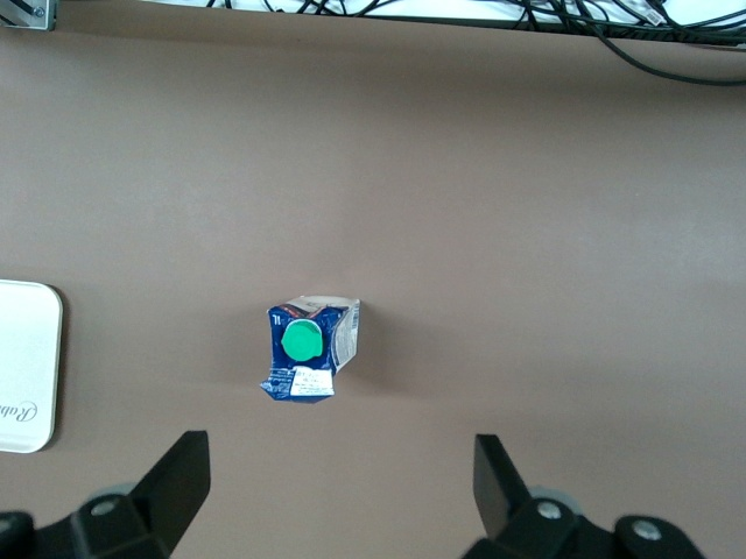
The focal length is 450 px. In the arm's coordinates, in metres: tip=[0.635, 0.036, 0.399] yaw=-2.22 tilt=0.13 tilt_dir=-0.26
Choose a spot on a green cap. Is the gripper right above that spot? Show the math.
Green cap: pixel (301, 338)
Where the gripper would land: (380, 330)
Gap right in the image ≈ -0.058 m
Gap up in the image ≈ 0.015 m
Image right, in the arm's axes = (cos(yaw), sin(yaw)) = (cos(-2.22), sin(-2.22)) = (-0.605, -0.797)
Image up, in the arm's axes = (-sin(yaw), cos(yaw)) = (0.797, -0.605)
Move = gap right · image right + gap up · image up = -0.058 · (-0.605, -0.797) + 0.015 · (0.797, -0.605) = (0.047, 0.037) m
Goal = tip + move = (0.635, 0.036) + (0.047, 0.037) = (0.682, 0.073) m
Distance to move = √(0.047² + 0.037²) = 0.060 m
Lined up (within 0.02 m)? 0.060 ≥ 0.02, so no
